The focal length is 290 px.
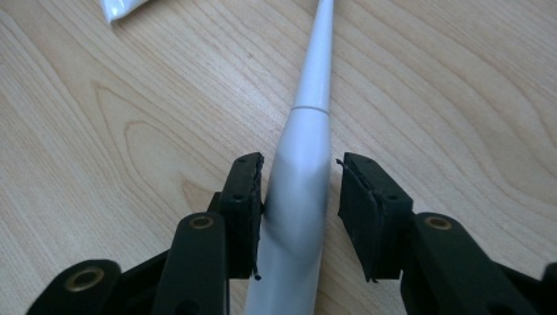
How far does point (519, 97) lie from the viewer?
0.122 metres

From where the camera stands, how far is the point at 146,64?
14.4cm

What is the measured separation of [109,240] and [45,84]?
0.091 meters

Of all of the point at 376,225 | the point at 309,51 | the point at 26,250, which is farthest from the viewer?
the point at 26,250

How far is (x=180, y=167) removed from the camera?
0.132m

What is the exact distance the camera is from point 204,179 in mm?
130

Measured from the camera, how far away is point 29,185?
0.138 metres

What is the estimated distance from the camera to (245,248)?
0.243 feet

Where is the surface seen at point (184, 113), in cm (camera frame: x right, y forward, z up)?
(-4.5, 13.7, 2.1)

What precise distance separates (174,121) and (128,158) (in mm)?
28

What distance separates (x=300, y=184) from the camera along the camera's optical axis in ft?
0.294

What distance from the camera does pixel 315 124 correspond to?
0.313ft

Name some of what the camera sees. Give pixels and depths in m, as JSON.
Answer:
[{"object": "electric toothbrush", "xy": [298, 197], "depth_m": 0.089}]

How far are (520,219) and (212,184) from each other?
128 mm

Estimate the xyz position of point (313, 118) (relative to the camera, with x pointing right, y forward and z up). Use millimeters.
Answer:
(12, 96, 13)

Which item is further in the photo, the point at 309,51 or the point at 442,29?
the point at 442,29

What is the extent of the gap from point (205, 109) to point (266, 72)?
3.4 cm

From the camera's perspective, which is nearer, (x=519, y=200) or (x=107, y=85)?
(x=519, y=200)
